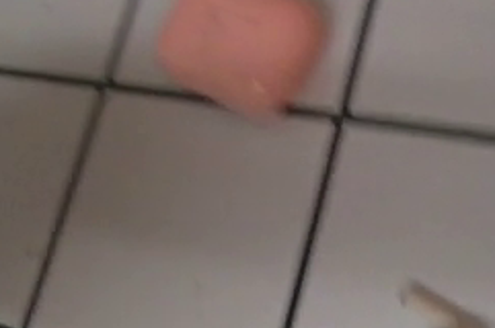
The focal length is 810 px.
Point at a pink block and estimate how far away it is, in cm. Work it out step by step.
Location: (243, 39)
Opposite edges: (168, 13), (319, 64)
Size in pixels = √((319 - 168)² + (64 - 13)²) = 159 px
Physical size ≈ 6.0 cm
Depth = focal length · physical size / size in pixels = 810 · 6.0 / 159 = 30.6 cm
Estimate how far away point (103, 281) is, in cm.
29.1
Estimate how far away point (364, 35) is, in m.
0.285
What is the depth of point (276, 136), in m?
0.285
